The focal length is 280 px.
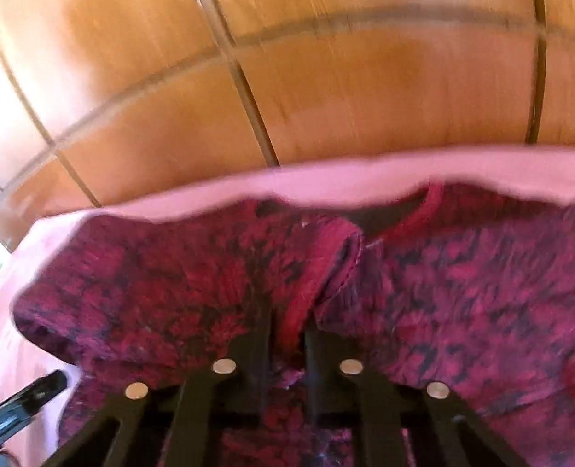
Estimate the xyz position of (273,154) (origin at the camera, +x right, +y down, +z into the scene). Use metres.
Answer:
(-0.019, -0.104, 0.362)

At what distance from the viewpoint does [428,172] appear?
266mm

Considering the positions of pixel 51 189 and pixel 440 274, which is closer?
pixel 440 274

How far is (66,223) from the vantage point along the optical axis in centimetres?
45.2

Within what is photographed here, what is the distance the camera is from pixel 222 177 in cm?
39.8

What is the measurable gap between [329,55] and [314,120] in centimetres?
8.4

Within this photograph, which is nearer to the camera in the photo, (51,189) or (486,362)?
(486,362)

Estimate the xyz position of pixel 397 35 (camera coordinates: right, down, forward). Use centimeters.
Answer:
(11.9, -21.2, 23.1)

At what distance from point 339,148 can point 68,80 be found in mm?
411

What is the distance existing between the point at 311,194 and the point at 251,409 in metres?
0.244

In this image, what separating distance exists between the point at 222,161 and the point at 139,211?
145 millimetres

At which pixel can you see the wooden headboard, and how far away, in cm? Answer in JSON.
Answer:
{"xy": [329, 96], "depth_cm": 29.7}

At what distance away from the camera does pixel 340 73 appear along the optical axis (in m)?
0.276

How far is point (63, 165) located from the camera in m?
0.395

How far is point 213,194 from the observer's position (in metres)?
0.344

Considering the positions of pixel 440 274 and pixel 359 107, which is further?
pixel 359 107

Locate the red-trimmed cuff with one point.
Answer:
(329, 267)

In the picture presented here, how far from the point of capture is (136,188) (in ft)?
1.397

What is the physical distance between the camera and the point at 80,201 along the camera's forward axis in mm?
460
